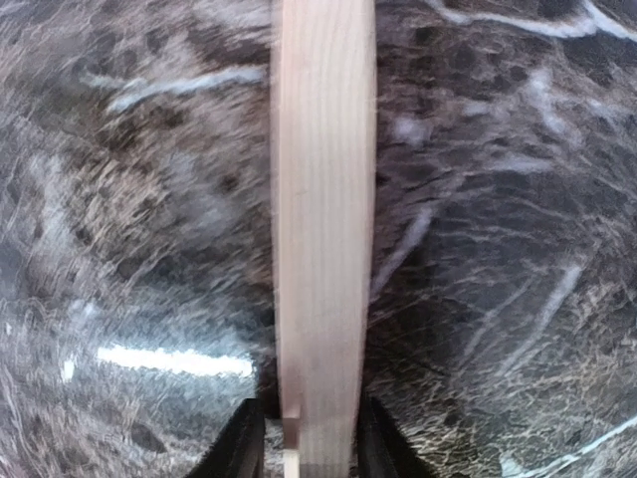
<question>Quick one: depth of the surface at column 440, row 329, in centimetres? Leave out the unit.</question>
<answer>8.8</answer>
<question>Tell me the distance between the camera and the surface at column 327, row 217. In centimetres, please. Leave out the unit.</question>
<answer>6.6</answer>
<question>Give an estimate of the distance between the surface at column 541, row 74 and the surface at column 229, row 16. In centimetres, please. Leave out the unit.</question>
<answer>8.7</answer>
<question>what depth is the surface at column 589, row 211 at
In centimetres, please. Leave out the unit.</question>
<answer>7.7</answer>
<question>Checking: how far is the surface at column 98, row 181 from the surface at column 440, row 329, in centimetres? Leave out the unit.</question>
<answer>10.9</answer>
